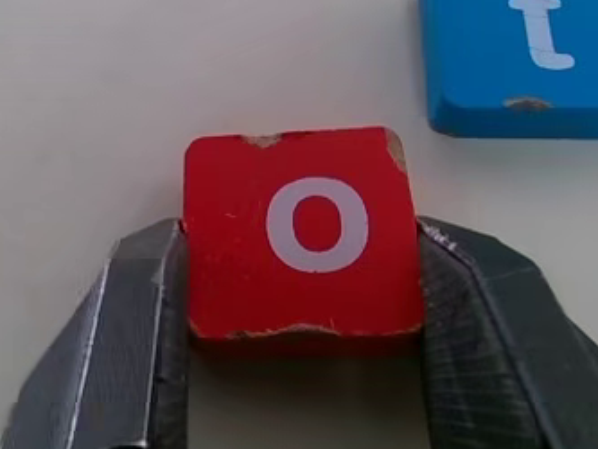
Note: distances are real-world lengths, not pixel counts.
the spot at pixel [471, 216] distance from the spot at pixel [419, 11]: 0.039 m.
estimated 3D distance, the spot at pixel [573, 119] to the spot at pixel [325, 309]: 0.046 m.
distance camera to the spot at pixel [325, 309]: 0.095 m.
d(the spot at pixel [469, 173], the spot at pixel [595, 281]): 0.022 m.
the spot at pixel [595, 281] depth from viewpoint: 0.100 m.
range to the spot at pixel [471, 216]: 0.104 m.
